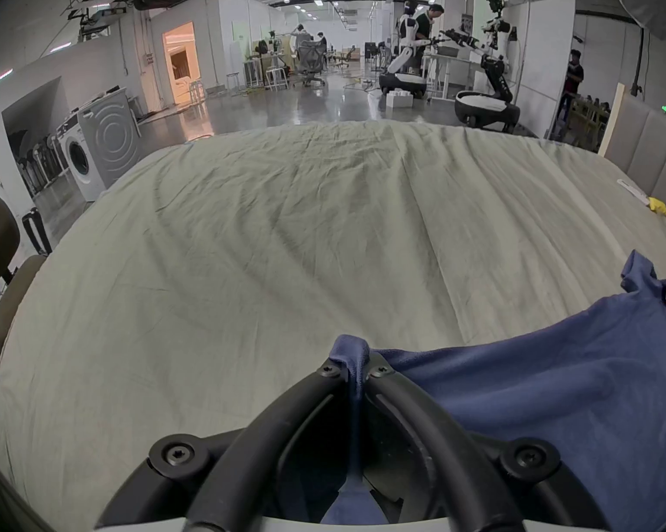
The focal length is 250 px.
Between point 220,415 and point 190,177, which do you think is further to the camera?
point 190,177

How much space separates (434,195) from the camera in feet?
1.22

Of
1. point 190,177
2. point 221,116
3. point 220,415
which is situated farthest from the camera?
point 221,116

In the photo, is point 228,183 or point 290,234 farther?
point 228,183

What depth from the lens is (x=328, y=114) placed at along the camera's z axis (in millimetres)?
2603

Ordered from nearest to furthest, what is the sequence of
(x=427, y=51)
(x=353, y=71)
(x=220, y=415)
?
1. (x=220, y=415)
2. (x=427, y=51)
3. (x=353, y=71)

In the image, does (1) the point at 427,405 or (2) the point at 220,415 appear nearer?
(1) the point at 427,405

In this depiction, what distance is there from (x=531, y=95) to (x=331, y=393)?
347.2 cm

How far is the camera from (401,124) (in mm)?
640

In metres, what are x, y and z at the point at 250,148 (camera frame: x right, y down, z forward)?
(-0.219, -0.300, 0.571)

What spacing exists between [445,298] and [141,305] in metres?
0.37

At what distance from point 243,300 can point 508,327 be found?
0.29 m

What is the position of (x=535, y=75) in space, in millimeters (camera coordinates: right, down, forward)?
(2272, -2145, 1553)

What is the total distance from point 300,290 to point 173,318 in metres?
0.16

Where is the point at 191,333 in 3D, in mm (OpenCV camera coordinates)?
(-153, 74, 235)

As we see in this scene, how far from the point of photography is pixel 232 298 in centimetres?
26.4

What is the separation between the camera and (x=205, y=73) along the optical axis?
453.5cm

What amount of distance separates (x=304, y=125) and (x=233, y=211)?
1.480ft

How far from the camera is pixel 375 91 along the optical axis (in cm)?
324.2

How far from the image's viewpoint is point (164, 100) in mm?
4682

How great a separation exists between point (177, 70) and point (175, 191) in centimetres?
766.0

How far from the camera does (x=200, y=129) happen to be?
288.7 centimetres

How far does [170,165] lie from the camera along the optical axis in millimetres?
575
